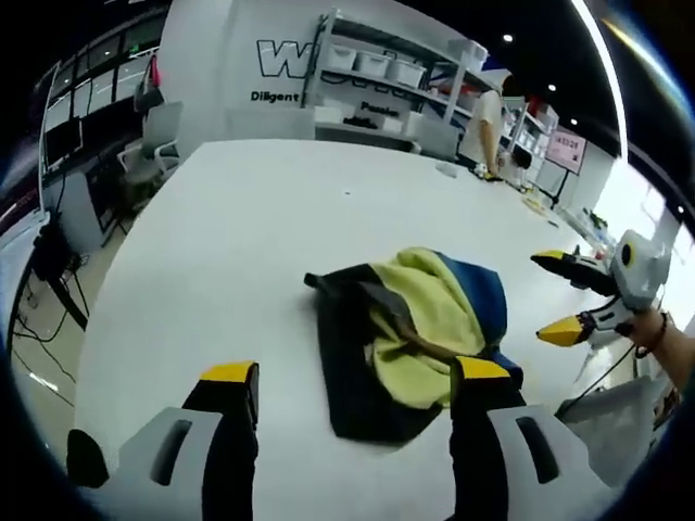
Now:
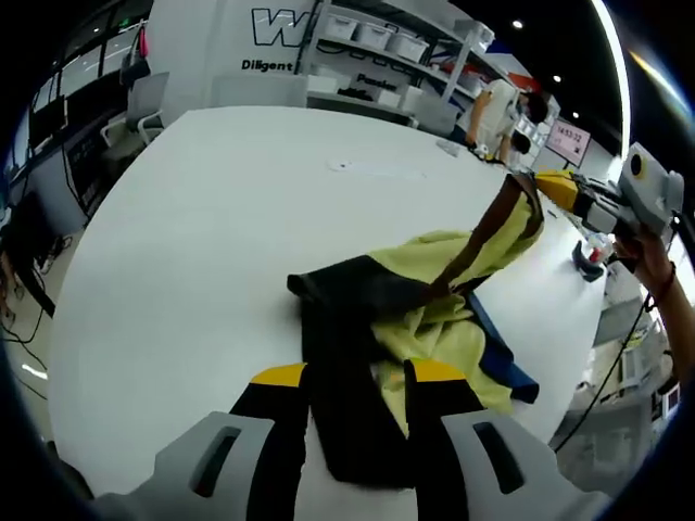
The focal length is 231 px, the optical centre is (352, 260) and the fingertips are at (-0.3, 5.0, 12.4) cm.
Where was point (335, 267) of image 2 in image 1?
[343, 271]
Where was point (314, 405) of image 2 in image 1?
[326, 377]
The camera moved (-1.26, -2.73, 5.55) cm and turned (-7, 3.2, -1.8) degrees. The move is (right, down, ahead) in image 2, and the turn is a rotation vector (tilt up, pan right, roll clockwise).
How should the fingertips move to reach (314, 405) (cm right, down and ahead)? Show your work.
Match in image 1: (326, 377)
Lens distortion: too large to triangulate
Depth ~ 14.2 cm
Right of the camera ~ -2.8 cm
Down from the camera ~ 10.5 cm
Offset = (right, down, depth) - fingertips = (-2.8, 10.5, 14.2) - (-0.3, 5.0, 12.4) = (-2.5, 5.5, 1.8) cm
Between the fingers? no
